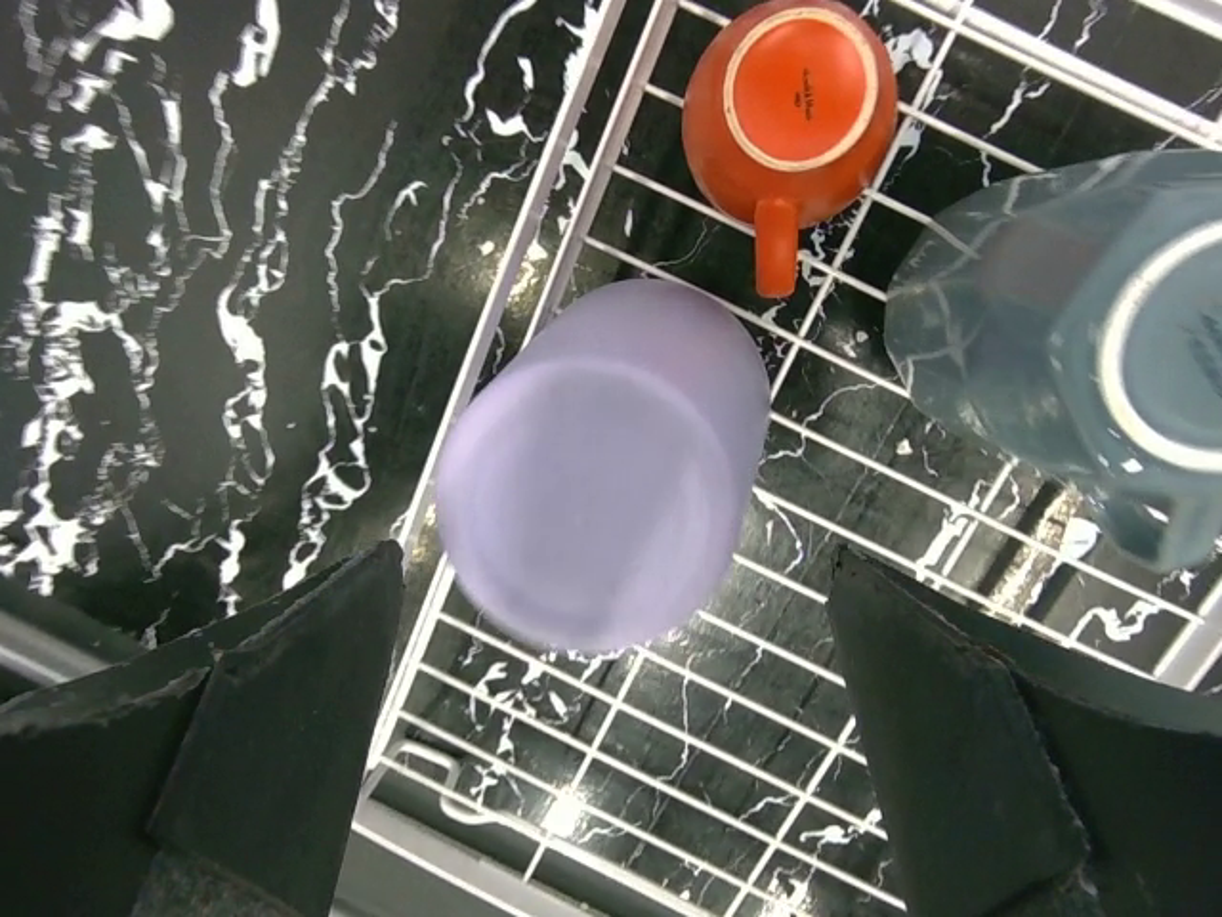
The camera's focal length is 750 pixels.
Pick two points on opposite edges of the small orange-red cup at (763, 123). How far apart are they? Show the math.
Real span ~ 5.7 cm
Opposite edges: (694, 75), (861, 192)
Span in pixels = sqrt((861 - 694)**2 + (192 - 75)**2) = 204 px
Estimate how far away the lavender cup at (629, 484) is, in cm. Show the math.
Real span ~ 5.8 cm
Opposite edges: (507, 366), (725, 578)
Span in pixels = sqrt((725 - 507)**2 + (578 - 366)**2) = 304 px
Distance = focal length * real span / span in pixels = 750 * 5.8 / 304 = 14.3 cm
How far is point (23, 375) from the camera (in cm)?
35.3
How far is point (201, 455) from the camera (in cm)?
35.0
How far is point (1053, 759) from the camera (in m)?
0.071
